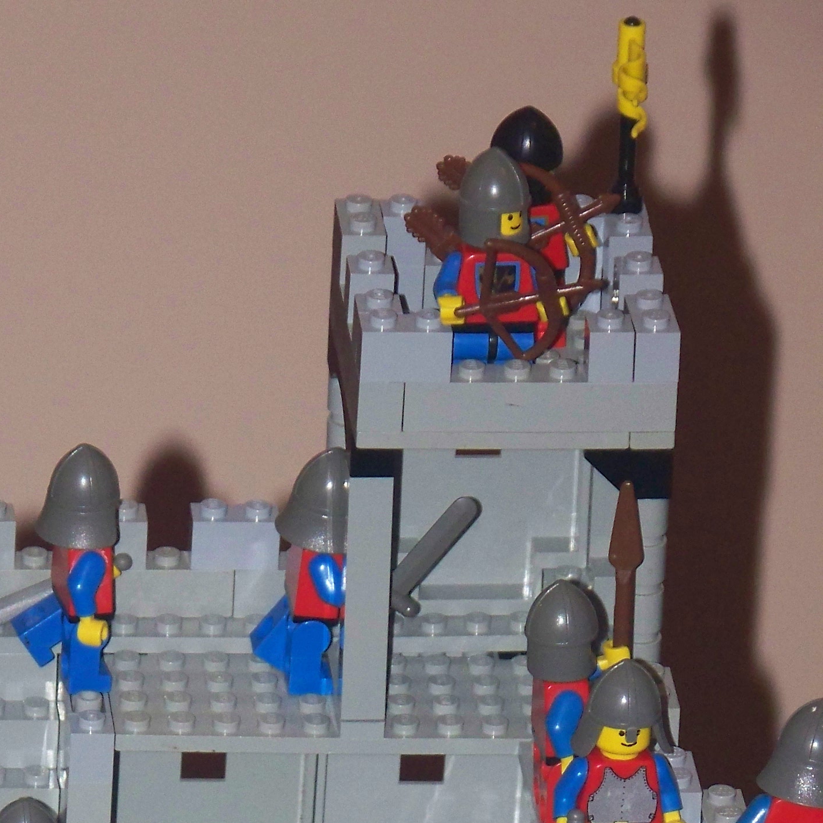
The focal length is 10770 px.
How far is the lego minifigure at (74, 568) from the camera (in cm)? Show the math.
Edge pixels: (82, 444), (69, 693)
Real size ≈ 4.5 cm
Size in pixels = √((82 − 69)² + (693 − 444)²) = 249 px
Depth = focal length × real size / size in pixels = 10770 × 4.5 / 249 = 194.6 cm
